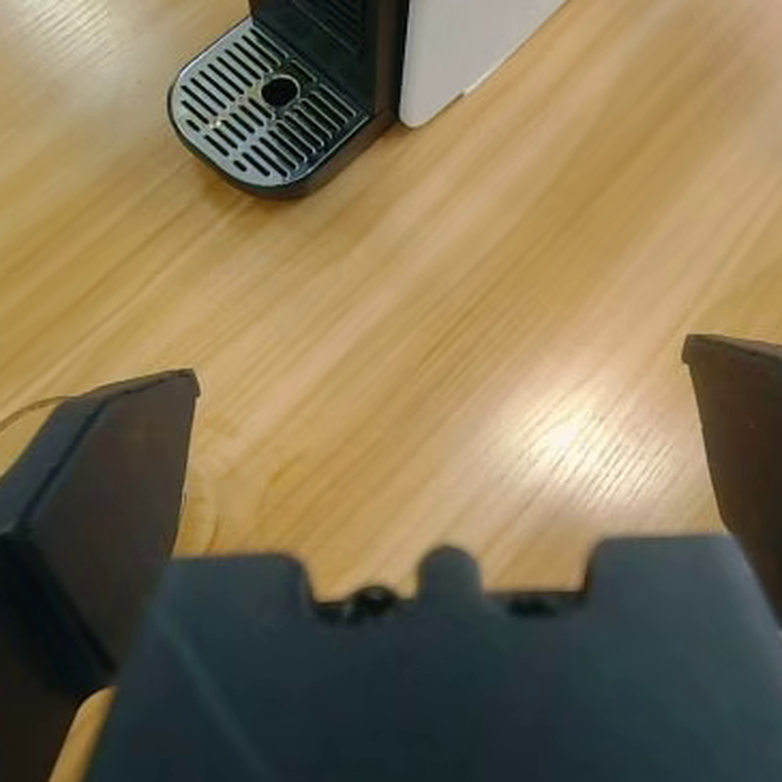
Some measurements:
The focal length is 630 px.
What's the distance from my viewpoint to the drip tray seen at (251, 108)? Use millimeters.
About 314 millimeters

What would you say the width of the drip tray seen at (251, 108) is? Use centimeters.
About 8.7 centimeters

